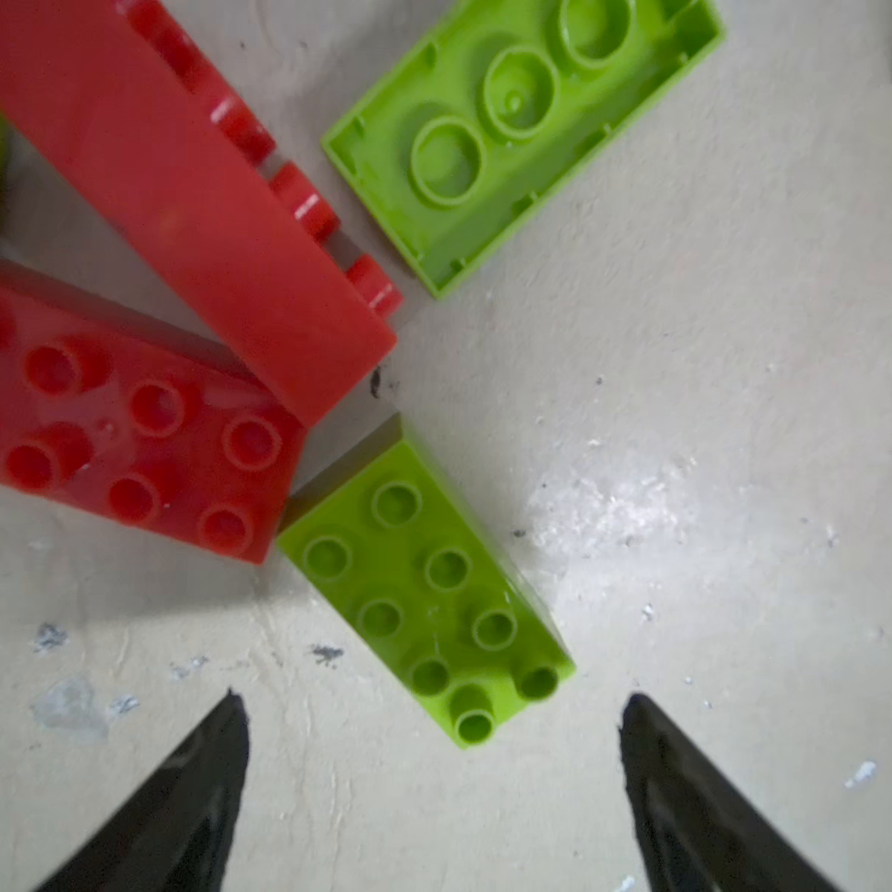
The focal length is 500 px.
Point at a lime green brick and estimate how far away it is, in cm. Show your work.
Pixel: (384, 540)
Edges: (366, 641), (490, 540)
Apparent size = sqrt((490 - 366)^2 + (641 - 540)^2) = 160 px
True size: about 3.1 cm
Distance = focal length * true size / apparent size = 500 * 3.1 / 160 = 9.7 cm
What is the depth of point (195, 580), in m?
0.116
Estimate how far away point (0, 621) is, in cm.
11.4
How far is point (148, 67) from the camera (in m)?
0.063
